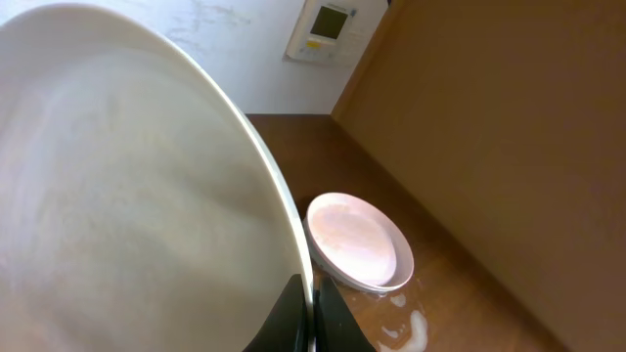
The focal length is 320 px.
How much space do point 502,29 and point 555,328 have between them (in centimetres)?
55.4

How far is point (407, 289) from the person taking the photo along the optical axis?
1.581ft

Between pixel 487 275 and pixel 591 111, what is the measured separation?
332 mm

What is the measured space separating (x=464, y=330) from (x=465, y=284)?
10.4 cm

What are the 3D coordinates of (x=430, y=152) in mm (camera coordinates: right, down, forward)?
(264, -50, 694)

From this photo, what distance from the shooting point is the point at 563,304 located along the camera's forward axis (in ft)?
1.828

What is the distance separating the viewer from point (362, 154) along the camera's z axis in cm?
76.5

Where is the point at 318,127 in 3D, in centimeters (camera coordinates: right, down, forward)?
(2.0, -11.4, 77.0)

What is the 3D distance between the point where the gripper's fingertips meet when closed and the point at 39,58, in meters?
0.137

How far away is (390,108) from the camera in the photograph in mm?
748

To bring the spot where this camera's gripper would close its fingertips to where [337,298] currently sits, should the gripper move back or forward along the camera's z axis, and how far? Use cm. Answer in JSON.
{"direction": "back", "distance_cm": 1.8}

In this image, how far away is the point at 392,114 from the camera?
0.748m

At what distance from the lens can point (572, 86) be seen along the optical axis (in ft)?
1.724

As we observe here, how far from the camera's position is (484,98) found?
2.018ft

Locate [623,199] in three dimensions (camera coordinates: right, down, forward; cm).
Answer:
(49.4, 4.0, 49.7)

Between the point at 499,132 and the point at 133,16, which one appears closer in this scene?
the point at 133,16

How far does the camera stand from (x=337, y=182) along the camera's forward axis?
625mm

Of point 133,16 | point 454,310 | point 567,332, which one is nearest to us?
point 133,16

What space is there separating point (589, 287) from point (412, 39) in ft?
1.887

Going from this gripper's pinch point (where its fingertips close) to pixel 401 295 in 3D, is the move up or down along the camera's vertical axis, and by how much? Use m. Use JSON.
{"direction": "down", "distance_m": 0.144}

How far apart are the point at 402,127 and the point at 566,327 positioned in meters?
0.482

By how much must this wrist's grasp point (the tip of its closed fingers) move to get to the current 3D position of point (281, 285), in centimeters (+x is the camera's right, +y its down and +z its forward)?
(-1.0, 0.3, 1.5)

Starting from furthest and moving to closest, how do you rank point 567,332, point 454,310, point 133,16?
point 567,332 > point 454,310 > point 133,16

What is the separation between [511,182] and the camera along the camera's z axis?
59.6 centimetres

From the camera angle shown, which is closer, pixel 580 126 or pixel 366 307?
pixel 366 307

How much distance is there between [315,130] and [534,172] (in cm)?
44.4
